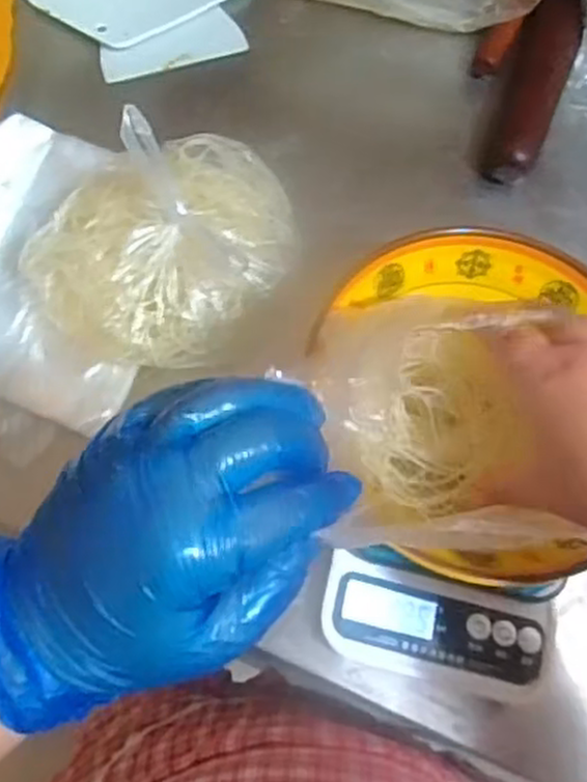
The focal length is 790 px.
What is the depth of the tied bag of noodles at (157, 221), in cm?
49.0
